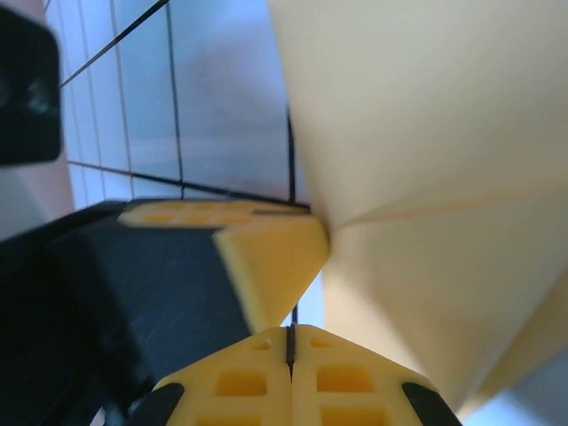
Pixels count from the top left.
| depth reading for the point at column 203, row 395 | 6 centimeters. |
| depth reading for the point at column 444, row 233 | 9 centimeters. |
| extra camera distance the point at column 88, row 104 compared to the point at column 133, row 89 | 11 centimeters. |
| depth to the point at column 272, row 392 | 6 centimeters. |
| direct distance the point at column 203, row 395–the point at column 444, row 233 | 7 centimeters. |
